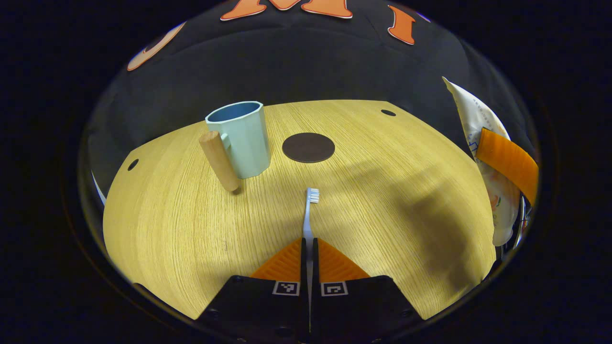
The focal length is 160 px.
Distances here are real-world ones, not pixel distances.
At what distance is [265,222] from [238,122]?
10.5 cm

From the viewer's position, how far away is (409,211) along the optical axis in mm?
141

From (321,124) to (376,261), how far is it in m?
0.25

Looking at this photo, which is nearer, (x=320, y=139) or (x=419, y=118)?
(x=320, y=139)

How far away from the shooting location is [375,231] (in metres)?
0.13

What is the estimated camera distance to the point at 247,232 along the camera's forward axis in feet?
0.41

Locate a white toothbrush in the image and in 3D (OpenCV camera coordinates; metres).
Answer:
(309,209), at (0.004, 0.037, 0.141)

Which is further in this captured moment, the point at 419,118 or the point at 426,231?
the point at 419,118

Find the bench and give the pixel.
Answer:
[167, 224]

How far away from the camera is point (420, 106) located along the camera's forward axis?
347 millimetres

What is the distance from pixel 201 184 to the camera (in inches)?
6.43

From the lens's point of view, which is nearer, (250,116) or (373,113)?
(250,116)

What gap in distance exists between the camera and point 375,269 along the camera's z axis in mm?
99

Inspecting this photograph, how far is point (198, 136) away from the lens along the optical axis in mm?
244

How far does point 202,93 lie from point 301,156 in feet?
0.88

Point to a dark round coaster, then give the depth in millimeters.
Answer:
[309, 147], 210 millimeters

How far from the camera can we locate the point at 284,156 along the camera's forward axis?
0.20 m

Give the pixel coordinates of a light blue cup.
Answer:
(239,137)

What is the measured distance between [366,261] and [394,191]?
0.328 ft

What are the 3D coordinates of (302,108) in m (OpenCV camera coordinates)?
(-0.004, -0.169, 0.314)

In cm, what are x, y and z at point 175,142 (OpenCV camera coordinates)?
(-27.9, -8.0, 23.6)
